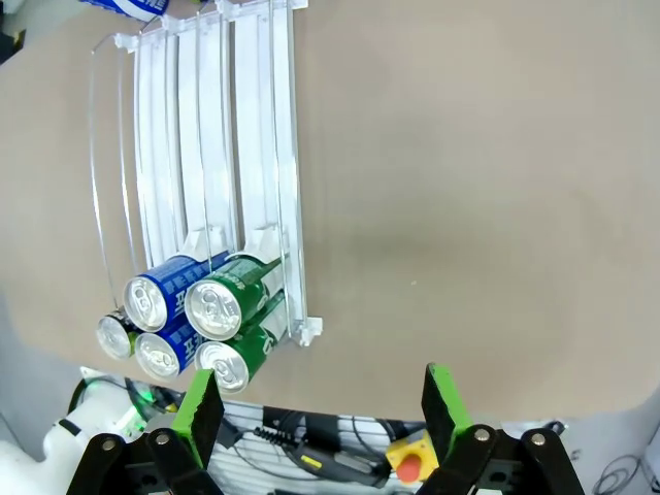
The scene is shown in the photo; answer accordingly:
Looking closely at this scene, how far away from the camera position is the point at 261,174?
0.39m

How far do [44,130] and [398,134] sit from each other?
21.36 inches

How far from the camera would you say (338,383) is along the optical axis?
1.453ft

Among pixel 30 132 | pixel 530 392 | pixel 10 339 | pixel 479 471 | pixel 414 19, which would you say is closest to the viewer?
pixel 479 471

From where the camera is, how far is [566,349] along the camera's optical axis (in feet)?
1.21

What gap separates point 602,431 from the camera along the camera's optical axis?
1342 mm

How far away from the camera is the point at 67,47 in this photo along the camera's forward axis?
40.8 cm

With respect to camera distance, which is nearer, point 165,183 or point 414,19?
point 414,19

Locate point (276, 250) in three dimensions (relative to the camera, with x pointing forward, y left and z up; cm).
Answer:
(37.2, 5.4, 0.7)

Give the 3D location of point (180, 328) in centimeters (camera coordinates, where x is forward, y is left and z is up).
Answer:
(32.9, 14.0, -6.6)

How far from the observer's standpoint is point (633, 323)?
1.119 feet

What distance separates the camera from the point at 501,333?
382 millimetres

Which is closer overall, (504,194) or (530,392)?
(504,194)

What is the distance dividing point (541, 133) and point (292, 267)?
0.30m

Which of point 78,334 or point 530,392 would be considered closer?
point 530,392

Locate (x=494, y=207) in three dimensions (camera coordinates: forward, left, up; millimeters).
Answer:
(351, -165, 50)

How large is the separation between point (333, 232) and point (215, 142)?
0.17 meters

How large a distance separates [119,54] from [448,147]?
17.03 inches

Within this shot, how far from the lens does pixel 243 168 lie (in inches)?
15.38

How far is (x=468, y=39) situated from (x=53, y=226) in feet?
2.10

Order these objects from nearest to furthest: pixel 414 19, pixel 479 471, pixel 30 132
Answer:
pixel 479 471 < pixel 414 19 < pixel 30 132

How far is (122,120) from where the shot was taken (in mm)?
415

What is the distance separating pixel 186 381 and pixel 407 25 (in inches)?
21.04
